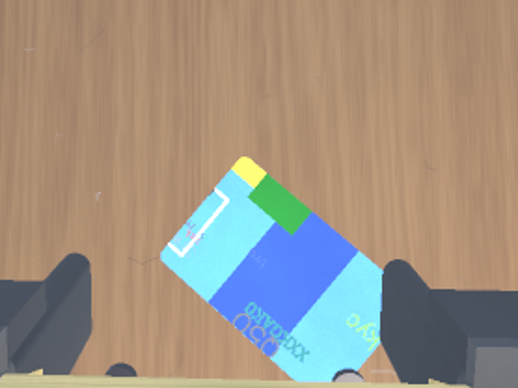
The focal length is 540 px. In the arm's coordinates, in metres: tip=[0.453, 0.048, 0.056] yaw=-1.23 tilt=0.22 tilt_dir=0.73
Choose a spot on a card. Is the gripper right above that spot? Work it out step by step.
Card: at (280, 275)
Going straight down, the gripper lands at: (252, 250)
Gap right in the picture ~ 0.011 m
Gap up in the picture ~ -0.008 m
Picture right, in the arm's axes = (cos(yaw), sin(yaw)) = (cos(-1.23), sin(-1.23)) = (0.334, -0.942)
Picture up, in the arm's axes = (-sin(yaw), cos(yaw)) = (0.942, 0.334)
Move = gap right * picture right + gap up * picture up = 0.011 * (0.334, -0.942) + (-0.008) * (0.942, 0.334) = (-0.004, -0.013) m
New position = tip + move = (0.453, 0.048) + (-0.004, -0.013) = (0.449, 0.035) m
Distance to move = sqrt((-0.004)**2 + (-0.013)**2) = 0.014 m
Lined up (within 0.02 m)? 0.014 < 0.02, so yes
